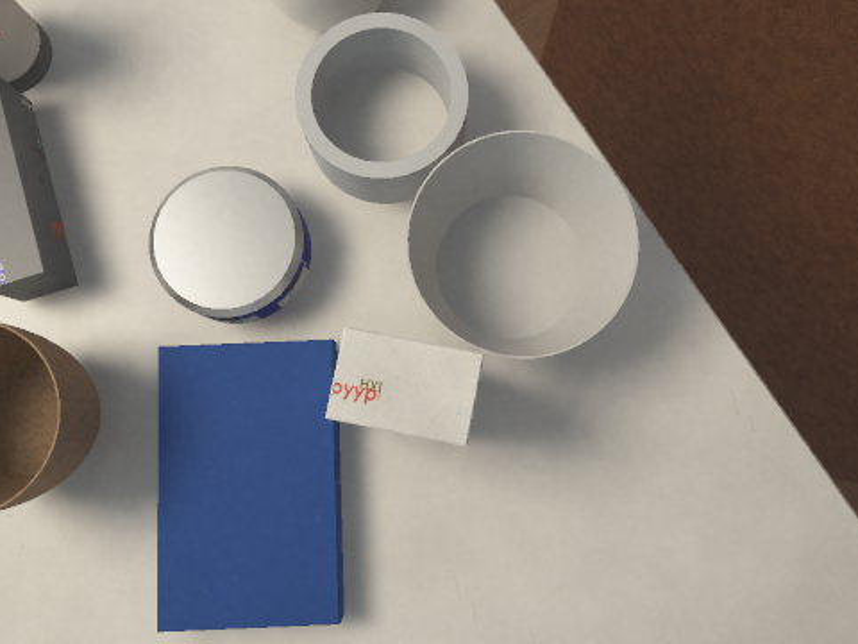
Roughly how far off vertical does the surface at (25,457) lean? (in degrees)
~90°
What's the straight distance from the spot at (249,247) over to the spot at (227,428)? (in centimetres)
~9.9 cm
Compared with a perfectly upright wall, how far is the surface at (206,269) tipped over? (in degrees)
~90°
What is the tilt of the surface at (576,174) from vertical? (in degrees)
~14°
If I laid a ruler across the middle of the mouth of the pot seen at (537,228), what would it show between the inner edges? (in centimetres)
~11.4 cm
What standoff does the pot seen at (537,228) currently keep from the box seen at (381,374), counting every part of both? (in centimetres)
~0.4 cm
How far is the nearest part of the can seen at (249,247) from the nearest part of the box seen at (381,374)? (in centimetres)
~4.9 cm
